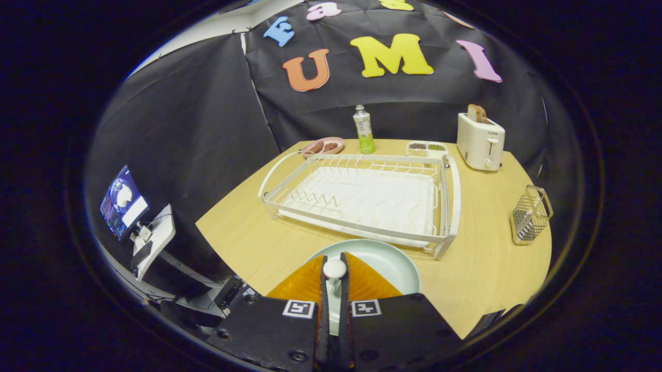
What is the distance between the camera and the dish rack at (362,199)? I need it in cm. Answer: 38.5 centimetres
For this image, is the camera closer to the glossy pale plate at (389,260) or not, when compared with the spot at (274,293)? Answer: Nope
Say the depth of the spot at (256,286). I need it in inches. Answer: 9.6 inches
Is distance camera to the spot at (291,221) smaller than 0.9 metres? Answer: Yep
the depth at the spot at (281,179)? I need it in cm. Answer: 58.6 centimetres
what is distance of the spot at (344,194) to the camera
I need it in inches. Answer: 16.4 inches
